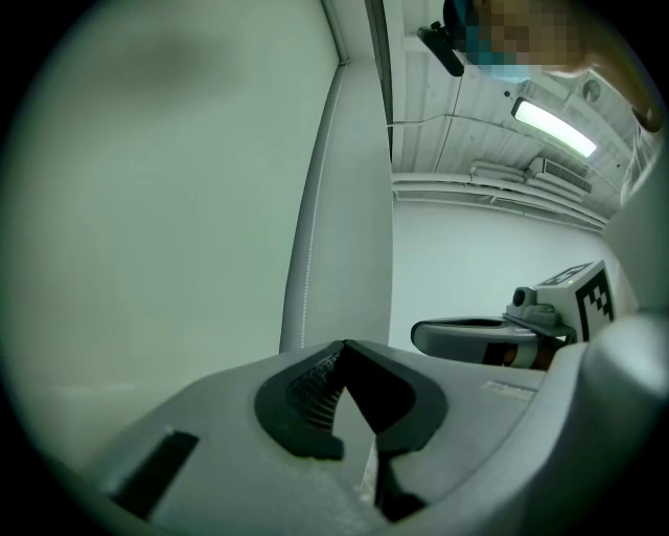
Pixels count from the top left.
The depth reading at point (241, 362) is 0.174 m.
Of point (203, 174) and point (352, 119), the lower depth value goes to point (203, 174).
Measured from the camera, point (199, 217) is 0.116 m away.
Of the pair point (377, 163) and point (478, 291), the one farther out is point (478, 291).
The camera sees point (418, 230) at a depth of 1.673 m.
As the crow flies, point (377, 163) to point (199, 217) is 0.358 m.
